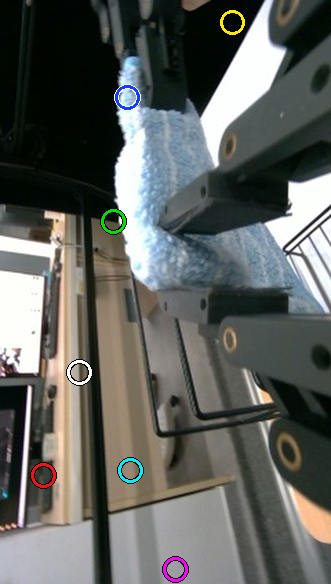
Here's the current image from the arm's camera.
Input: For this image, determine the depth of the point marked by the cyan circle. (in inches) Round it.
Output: 47 inches
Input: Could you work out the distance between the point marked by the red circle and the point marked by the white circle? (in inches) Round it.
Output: 18 inches
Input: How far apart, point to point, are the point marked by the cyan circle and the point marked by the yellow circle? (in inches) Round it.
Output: 68 inches
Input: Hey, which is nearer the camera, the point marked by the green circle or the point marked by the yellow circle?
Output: the point marked by the yellow circle
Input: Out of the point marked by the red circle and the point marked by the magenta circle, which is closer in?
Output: the point marked by the magenta circle
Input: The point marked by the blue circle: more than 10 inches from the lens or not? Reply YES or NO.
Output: NO
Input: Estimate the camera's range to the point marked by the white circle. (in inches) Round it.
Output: 50 inches
